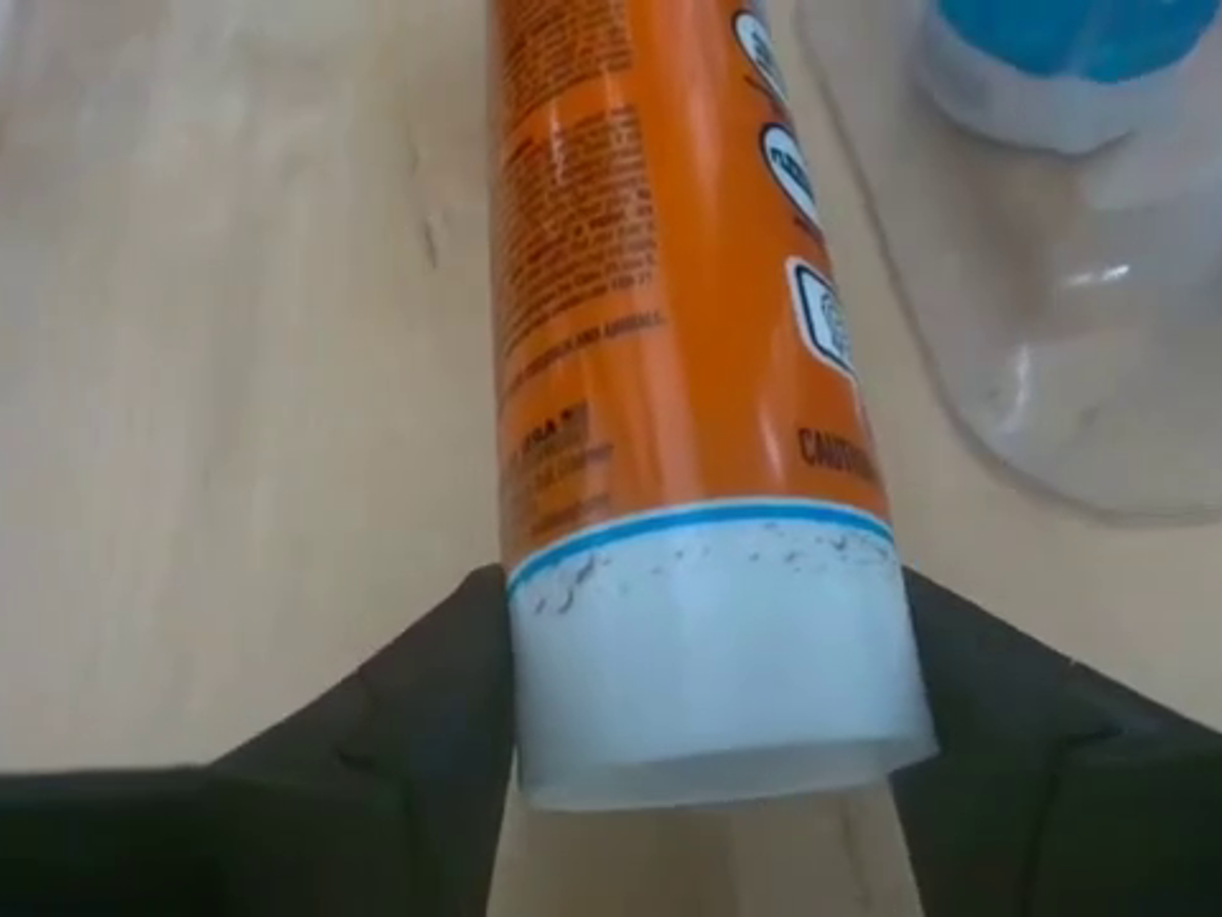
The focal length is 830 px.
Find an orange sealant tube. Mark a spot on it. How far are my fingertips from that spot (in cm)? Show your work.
Where the fingertips would meet: at (682, 603), depth ≈ 10.9 cm
Orange sealant tube: at (714, 640), depth ≈ 7.4 cm
Ahead = object depth - fingertip depth = 7.4 - 10.9 = -3.5 cm
Right of the fingertips ≈ 0.0 cm
Down from the fingertips ≈ -0.3 cm
Distance = √(ahead² + right² + down²) = √((-3.5)² + 0.0² + (-0.3)²) = 3.5 cm
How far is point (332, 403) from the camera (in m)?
0.146
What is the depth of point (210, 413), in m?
0.147
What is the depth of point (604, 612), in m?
0.079
